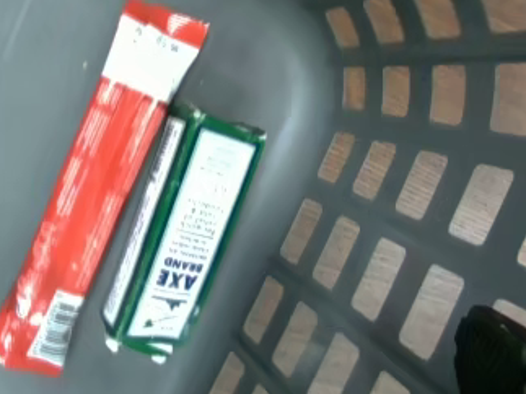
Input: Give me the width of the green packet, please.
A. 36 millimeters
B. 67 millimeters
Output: A
